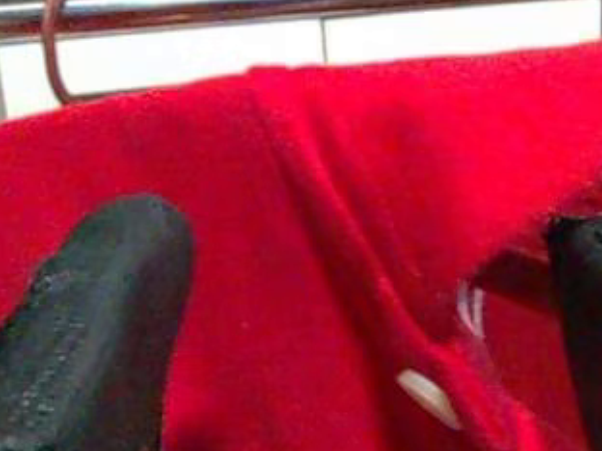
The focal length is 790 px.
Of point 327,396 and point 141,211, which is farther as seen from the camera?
point 327,396

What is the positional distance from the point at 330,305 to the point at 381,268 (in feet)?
0.052

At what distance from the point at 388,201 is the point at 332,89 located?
0.024m

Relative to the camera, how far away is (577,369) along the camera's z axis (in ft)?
0.296

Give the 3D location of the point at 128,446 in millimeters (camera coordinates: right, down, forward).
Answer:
(-17, 21, 76)

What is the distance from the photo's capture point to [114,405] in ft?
0.231

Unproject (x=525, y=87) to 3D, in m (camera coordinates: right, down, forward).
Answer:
(0.034, -0.021, 0.119)

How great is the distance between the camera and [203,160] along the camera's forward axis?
0.149m

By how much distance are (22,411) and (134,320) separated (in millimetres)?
16

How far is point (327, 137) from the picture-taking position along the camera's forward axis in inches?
5.32

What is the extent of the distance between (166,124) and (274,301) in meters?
0.040

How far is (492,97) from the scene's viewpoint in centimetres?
12.1

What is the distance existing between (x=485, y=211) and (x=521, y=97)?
19 mm

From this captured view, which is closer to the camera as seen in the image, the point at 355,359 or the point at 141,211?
the point at 141,211

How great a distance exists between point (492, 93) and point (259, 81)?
4.5 centimetres

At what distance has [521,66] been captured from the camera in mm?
121

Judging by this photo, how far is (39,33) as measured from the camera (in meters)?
0.419

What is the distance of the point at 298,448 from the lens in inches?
5.84

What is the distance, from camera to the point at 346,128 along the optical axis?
0.439ft

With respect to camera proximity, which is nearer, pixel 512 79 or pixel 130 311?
pixel 130 311

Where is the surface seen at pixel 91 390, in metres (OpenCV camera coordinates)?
(-0.017, 0.014, 0.065)
